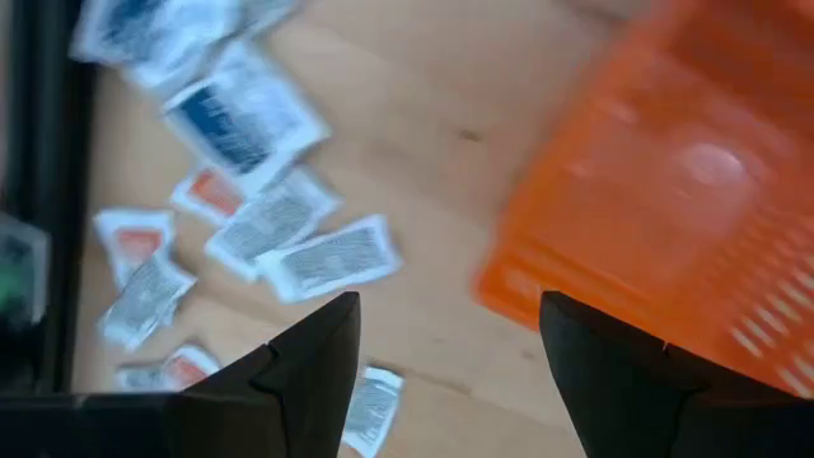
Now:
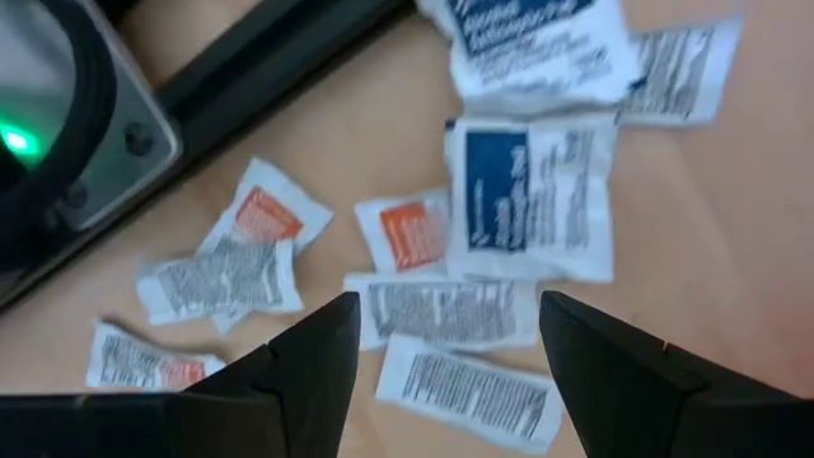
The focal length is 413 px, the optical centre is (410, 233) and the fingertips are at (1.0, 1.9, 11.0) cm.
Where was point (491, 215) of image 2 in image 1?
[233, 145]
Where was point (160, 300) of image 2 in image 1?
[124, 334]
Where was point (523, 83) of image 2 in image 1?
[174, 59]
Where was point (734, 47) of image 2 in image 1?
out of view
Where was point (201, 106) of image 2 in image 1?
[35, 203]
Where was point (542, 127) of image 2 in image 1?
[210, 75]
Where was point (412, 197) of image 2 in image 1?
[195, 171]
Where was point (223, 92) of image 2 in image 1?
[37, 187]
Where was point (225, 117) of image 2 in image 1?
[51, 200]
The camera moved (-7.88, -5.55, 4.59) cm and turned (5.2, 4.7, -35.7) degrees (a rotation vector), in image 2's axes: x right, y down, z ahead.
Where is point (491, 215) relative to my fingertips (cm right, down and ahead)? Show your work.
Same point in image 1: (233, 145)
Lens distortion: small
Without the rotation = (233, 145) rotated by (-5.2, -4.7, 35.7) degrees = (274, 82)
Shift in x = 274 - 491 = -217 px
Pixels from centre = 274 - 410 = -136 px
Depth = (focal length · move right - pixels from centre · move ahead) / shift = (413 · (-7.88) - (-136) · 4.59) / (-217) = (-3254.44 - (-624.24)) / (-217) = -2630.2 / (-217) = 12.1 cm
Right of the camera = (x - centre x) · depth / focal length = (491 - 410) · 12.1 / 413 = 2.4 cm
Down from the camera = (y - centre y) · depth / focal length = (215 - 233) · 12.1 / 413 = -0.5 cm
Offset = (right, down, depth) - fingertips = (2.4, -0.5, 12.1) - (1.0, 1.9, 11.0) = (1.4, -2.4, 1.1) cm
If I closed now, would that point be between the fingertips? no
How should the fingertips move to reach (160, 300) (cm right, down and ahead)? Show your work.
Same point in image 1: (124, 334)
Lens distortion: small
Without the rotation = (124, 334) rotated by (-5.2, -4.7, 35.7) degrees = (53, 167)
Shift in y = 167 - 300 = -133 px
Pixels from centre = 167 - 233 = -66 px
Depth = (focal length · move down - pixels from centre · move ahead) / shift = (413 · (-5.55) - (-66) · 4.59) / (-133) = (-2292.15 - (-302.94)) / (-133) = -1989.21 / (-133) = 15.0 cm
Right of the camera = (x - centre x) · depth / focal length = (160 - 410) · 15.0 / 413 = -9.1 cm
Down from the camera = (y - centre y) · depth / focal length = (300 - 233) · 15.0 / 413 = 2.4 cm
Offset = (right, down, depth) - fingertips = (-9.1, 2.4, 15.0) - (1.0, 1.9, 11.0) = (-10.1, 0.5, 4.0) cm
If I closed now, would that point be between the fingertips? no
